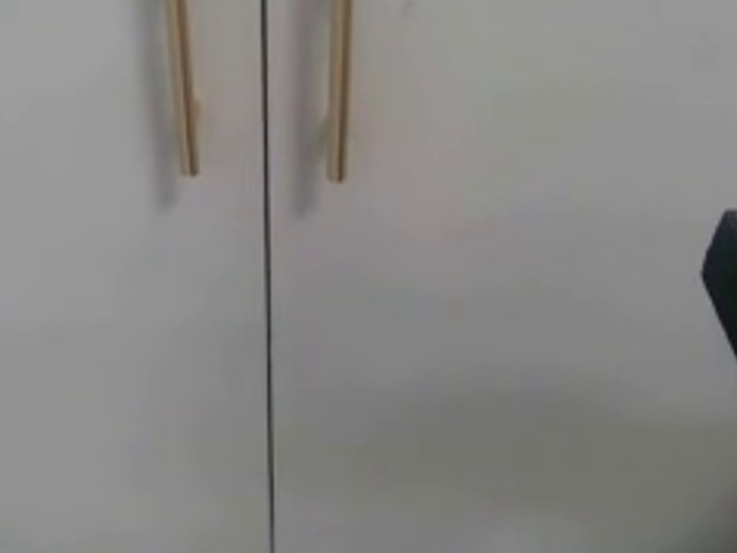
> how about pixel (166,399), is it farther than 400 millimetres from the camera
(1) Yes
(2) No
1
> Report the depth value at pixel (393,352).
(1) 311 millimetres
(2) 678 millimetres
2
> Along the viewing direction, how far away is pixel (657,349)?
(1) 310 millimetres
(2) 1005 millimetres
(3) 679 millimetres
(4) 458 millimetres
3
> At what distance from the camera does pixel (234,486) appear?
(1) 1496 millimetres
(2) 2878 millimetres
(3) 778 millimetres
3
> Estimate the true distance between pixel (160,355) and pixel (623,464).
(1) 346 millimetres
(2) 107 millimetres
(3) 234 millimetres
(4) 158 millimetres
1
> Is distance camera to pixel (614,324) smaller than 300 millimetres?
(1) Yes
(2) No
2
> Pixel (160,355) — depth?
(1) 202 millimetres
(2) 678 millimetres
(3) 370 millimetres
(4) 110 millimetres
2
